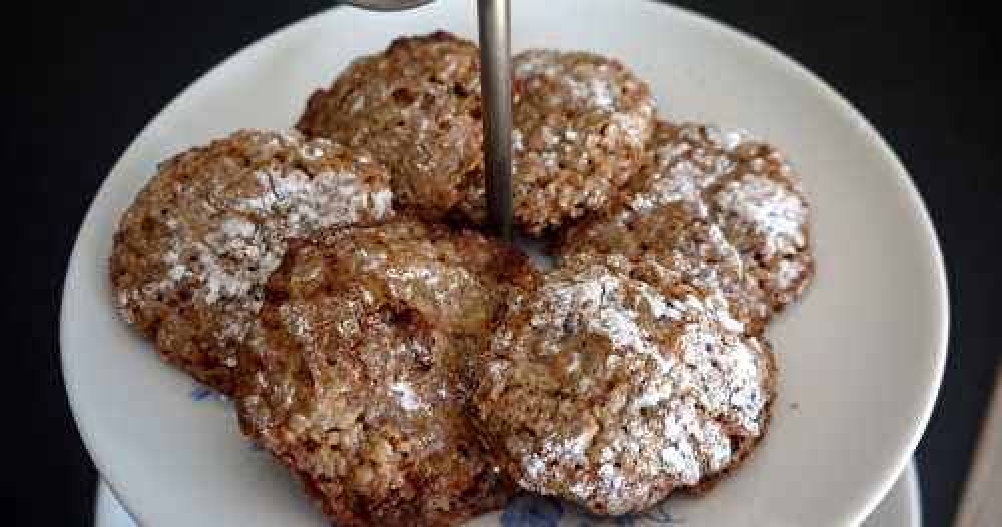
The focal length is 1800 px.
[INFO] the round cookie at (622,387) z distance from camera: 41 centimetres.
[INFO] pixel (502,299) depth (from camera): 44 centimetres.
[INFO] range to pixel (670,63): 53 centimetres.
